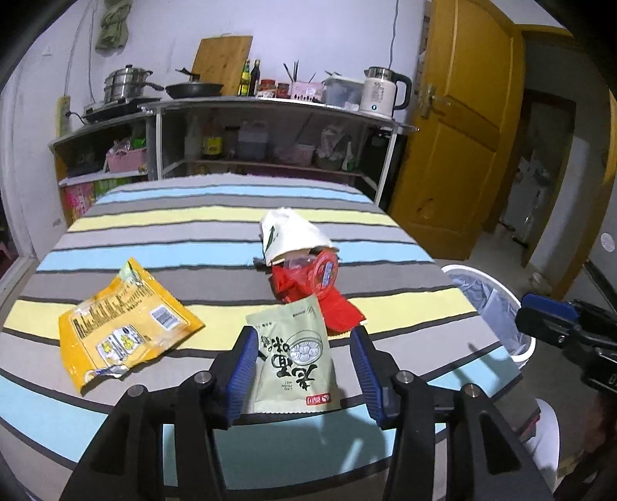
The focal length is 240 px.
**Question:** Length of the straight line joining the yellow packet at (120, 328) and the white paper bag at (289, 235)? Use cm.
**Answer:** roughly 18.8 cm

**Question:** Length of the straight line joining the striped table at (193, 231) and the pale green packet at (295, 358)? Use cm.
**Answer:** roughly 22.2 cm

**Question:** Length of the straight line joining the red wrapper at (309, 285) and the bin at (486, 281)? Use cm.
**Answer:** roughly 43.8 cm

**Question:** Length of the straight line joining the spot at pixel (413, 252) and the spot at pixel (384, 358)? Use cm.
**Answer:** roughly 28.2 cm

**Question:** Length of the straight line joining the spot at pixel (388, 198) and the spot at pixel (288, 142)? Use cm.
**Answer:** roughly 64.0 cm

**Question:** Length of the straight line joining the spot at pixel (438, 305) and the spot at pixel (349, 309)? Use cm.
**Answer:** roughly 11.5 cm

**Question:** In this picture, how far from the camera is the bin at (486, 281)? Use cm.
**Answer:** roughly 40.4 cm

